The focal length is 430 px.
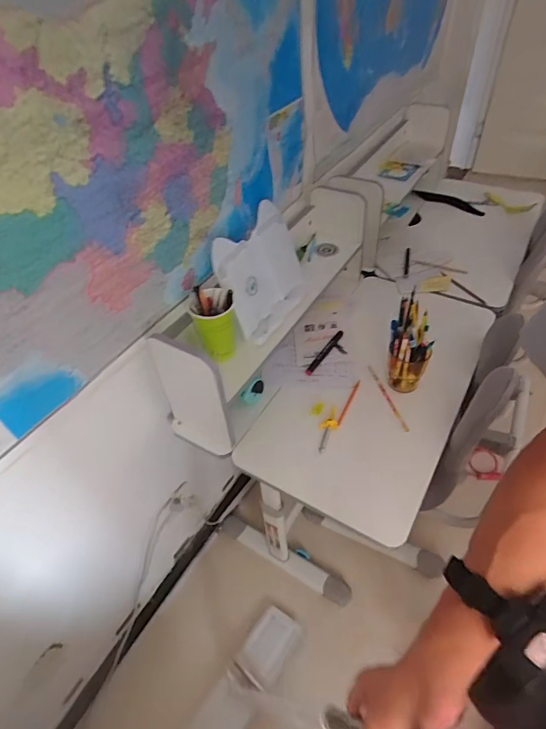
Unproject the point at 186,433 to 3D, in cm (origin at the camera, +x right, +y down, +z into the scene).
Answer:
(-18.1, 14.5, 90.8)

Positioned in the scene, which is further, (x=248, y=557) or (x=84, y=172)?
(x=248, y=557)

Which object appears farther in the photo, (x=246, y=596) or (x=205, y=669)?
(x=246, y=596)

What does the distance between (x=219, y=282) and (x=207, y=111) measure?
0.28m

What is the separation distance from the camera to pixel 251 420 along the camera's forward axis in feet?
2.94

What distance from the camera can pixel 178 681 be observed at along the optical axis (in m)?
1.09

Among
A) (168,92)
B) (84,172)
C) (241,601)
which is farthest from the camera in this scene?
(241,601)

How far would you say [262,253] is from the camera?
2.995 feet

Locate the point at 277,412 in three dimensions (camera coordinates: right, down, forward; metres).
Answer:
(0.008, 0.100, 0.915)

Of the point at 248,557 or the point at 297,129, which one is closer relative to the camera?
the point at 297,129

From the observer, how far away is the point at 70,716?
3.350 ft

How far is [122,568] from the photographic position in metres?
1.15

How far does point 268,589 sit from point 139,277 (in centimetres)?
97.4

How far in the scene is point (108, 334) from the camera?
2.349 ft

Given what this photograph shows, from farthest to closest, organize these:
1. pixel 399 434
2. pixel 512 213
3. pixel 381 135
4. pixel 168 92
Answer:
pixel 381 135, pixel 512 213, pixel 399 434, pixel 168 92

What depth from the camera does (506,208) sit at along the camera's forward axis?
146.8 centimetres

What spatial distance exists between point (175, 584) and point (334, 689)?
1.604 feet

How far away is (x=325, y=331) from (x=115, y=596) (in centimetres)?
88.1

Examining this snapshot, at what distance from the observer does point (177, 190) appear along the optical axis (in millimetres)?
727

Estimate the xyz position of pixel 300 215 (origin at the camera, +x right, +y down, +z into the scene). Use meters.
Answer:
(0.075, -0.407, 1.189)

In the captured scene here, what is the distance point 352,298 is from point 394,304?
113 mm

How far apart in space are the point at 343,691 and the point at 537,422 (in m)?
0.79

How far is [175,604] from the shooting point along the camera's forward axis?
1.20 meters
